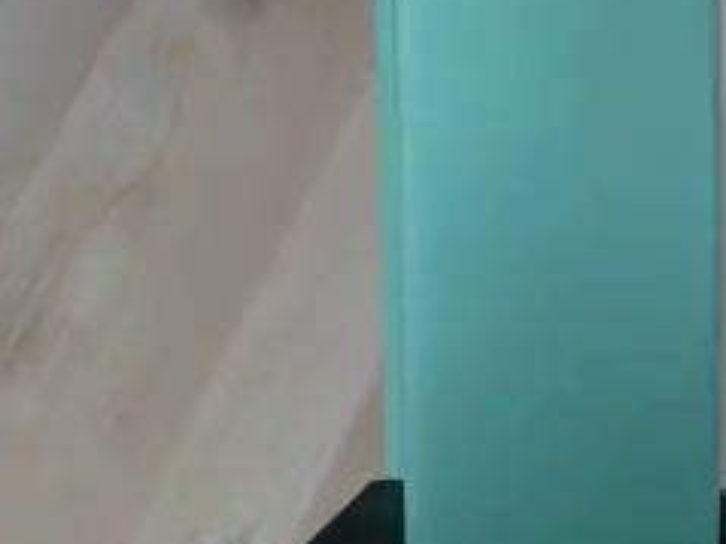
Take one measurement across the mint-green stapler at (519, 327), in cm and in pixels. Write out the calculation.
Actual span ≈ 2.8 cm
Endpoints: (386, 329), (720, 324)
Span in pixels = √((720 − 386)² + (329 − 324)²) = 334 px
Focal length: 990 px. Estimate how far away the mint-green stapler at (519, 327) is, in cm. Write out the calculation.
Depth = focal length × actual span / span in pixels = 990 × 2.8 / 334 = 8.3 cm
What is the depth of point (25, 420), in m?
0.309
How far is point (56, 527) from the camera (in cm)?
29.9
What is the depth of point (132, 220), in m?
0.321
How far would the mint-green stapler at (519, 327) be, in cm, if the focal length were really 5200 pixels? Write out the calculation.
Depth = focal length × actual span / span in pixels = 5200 × 2.8 / 334 = 43.6 cm
